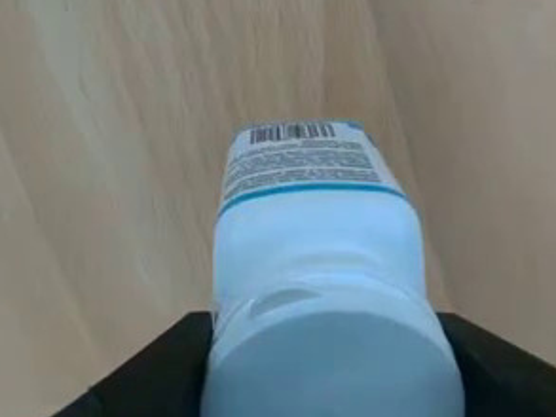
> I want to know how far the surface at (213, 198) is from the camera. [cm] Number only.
17.6
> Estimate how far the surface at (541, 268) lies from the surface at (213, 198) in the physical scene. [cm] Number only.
12.7
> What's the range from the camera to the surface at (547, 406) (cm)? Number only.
6.6
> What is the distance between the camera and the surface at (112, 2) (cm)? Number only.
16.2
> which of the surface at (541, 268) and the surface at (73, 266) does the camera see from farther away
surface at (541, 268)
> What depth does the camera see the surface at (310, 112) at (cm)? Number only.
16.7
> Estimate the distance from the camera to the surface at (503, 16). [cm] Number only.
20.0
